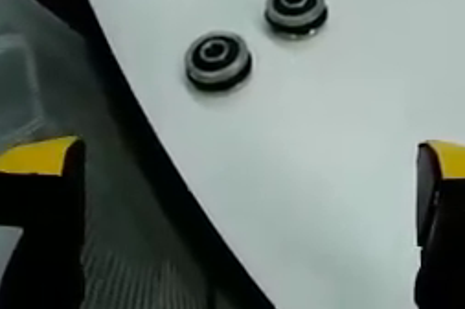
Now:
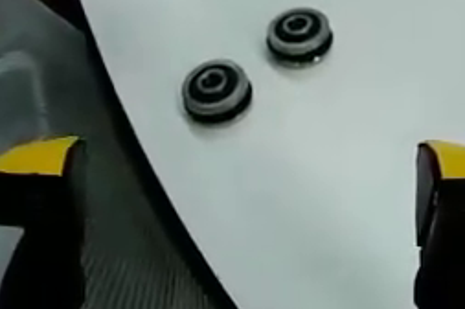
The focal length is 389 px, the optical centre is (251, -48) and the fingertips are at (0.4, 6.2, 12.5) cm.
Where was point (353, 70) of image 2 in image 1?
[348, 47]
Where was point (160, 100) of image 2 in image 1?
[162, 69]
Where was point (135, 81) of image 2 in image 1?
[135, 55]
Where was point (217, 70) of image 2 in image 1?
[219, 41]
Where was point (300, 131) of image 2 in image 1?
[297, 102]
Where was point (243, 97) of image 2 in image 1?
[244, 67]
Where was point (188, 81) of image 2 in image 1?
[191, 51]
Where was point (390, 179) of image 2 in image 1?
[389, 171]
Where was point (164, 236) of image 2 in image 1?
[162, 215]
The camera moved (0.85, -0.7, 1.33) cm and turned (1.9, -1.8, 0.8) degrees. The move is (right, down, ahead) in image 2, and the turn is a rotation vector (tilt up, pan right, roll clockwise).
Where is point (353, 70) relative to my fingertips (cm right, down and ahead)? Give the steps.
Match in image 1: (348, 47)
Lens distortion: too large to triangulate
Depth ≈ 23.9 cm
Right of the camera ≈ 6.7 cm
Down from the camera ≈ 7.7 cm
Offset = (right, down, depth) − fingertips = (6.7, 7.7, 23.9) − (0.4, 6.2, 12.5) = (6.3, 1.5, 11.4) cm
Is that point where the fingertips would close? no
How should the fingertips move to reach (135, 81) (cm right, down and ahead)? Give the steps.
Match in image 1: (135, 55)
Lens distortion: too large to triangulate
Depth ≈ 26.9 cm
Right of the camera ≈ -8.6 cm
Down from the camera ≈ 9.6 cm
Offset = (right, down, depth) − fingertips = (-8.6, 9.6, 26.9) − (0.4, 6.2, 12.5) = (-9.0, 3.4, 14.4) cm
Is that point where the fingertips would close? no
